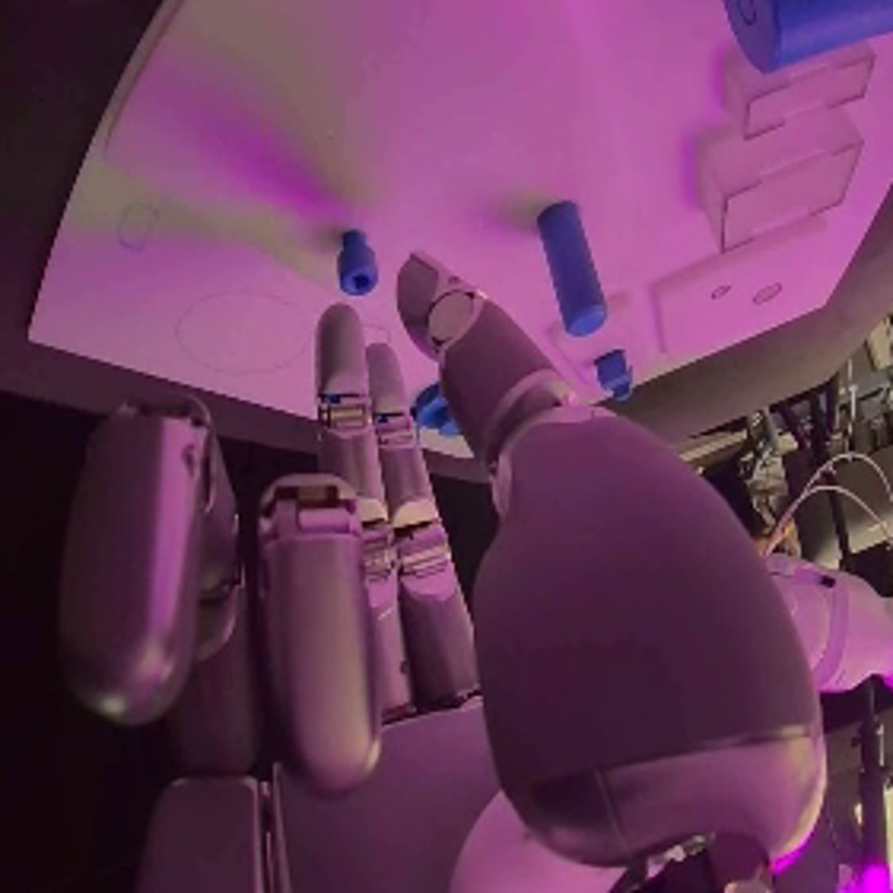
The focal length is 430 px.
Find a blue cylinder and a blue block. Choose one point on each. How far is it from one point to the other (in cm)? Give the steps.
Blue cylinder: at (567, 252), depth ~ 13.8 cm
Blue block: at (357, 265), depth ~ 12.7 cm
Offset in the image plane ~ 6.8 cm
Depth offset = 13.8 - 12.7 = 1.1 cm
Total distance = sqrt(offset in the image plane**2 + depth offset**2) = sqrt(6.8**2 + 1.1**2) = 6.9 cm
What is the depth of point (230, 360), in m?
0.20
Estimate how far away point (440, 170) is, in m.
0.13
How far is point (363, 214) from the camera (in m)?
0.14
